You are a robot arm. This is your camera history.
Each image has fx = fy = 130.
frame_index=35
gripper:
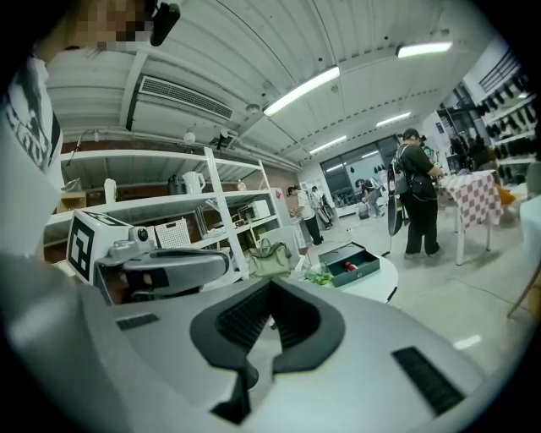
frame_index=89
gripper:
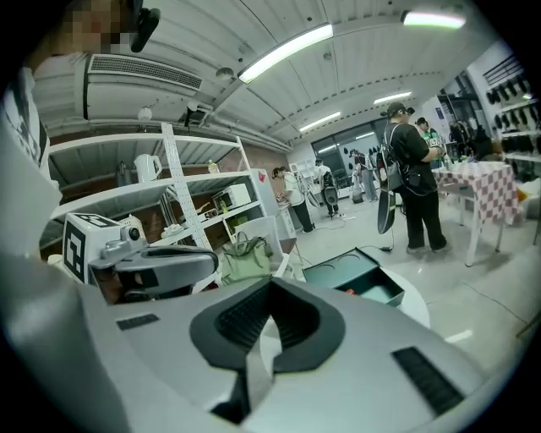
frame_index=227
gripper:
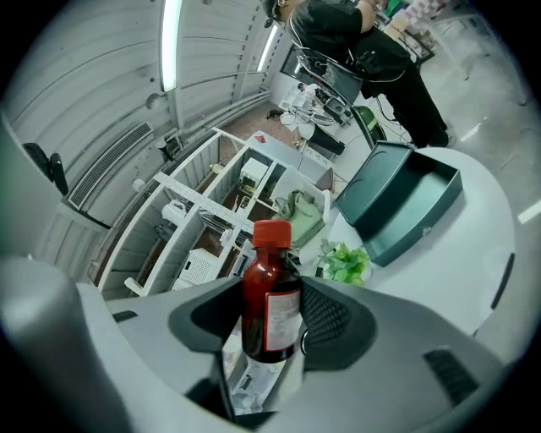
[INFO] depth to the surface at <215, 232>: 5 ft
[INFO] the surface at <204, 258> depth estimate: 3 ft
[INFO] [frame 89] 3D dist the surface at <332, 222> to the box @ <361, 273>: 8 ft
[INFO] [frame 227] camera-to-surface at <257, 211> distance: 6 ft
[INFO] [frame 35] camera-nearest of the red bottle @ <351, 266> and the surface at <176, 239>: the red bottle @ <351, 266>
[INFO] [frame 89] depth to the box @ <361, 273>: 1 ft
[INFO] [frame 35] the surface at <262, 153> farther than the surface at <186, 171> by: 5 ft
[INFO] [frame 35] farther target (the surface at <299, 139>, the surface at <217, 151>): the surface at <299, 139>
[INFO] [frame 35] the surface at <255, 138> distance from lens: 9 ft
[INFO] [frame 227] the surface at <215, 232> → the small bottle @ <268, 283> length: 5 ft
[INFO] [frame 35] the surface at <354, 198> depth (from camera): 14 ft
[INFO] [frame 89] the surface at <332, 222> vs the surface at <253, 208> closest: the surface at <253, 208>
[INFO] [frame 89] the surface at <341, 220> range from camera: 8 ft
